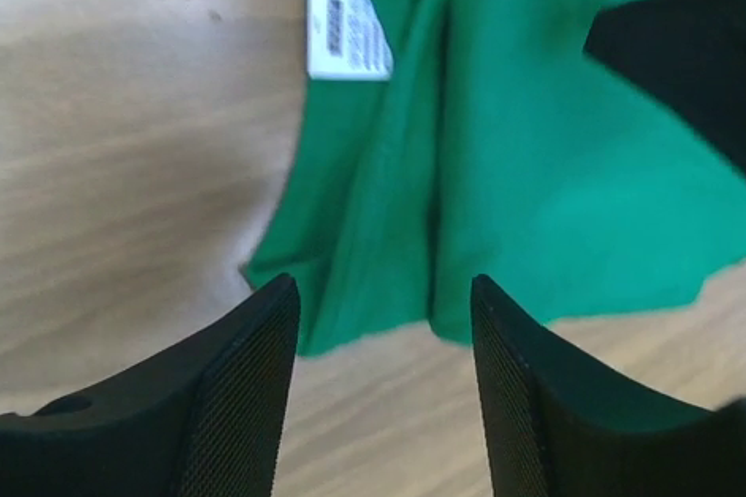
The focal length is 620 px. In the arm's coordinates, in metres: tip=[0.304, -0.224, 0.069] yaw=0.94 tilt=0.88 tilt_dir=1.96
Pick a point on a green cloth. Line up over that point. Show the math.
Green cloth: pixel (509, 160)
Going straight down, the gripper lands at: (291, 238)
Offset right in the picture ≈ 0.069 m
Offset up in the picture ≈ 0.022 m
Picture right, in the arm's axes = (cos(yaw), sin(yaw)) = (cos(0.94), sin(0.94)) = (0.590, 0.808)
Picture up, in the arm's axes = (-sin(yaw), cos(yaw)) = (-0.808, 0.590)
Move = offset right · picture right + offset up · picture up = 0.069 · (0.590, 0.808) + 0.022 · (-0.808, 0.590) = (0.023, 0.069) m
Goal = tip + move = (0.304, -0.224) + (0.023, 0.069) = (0.327, -0.155) m
Length of the move = √(0.023² + 0.069²) = 0.073 m
Already lined up (within 0.02 m)? 0.073 ≥ 0.02, so no
